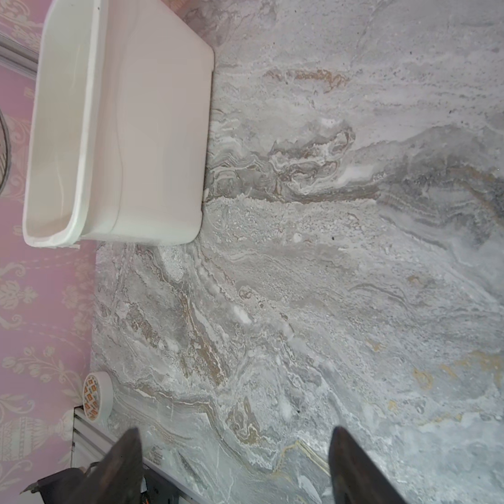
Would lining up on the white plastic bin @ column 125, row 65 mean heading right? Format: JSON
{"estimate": false}

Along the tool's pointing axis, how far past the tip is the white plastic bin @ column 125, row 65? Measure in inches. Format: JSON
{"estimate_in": 13.4}

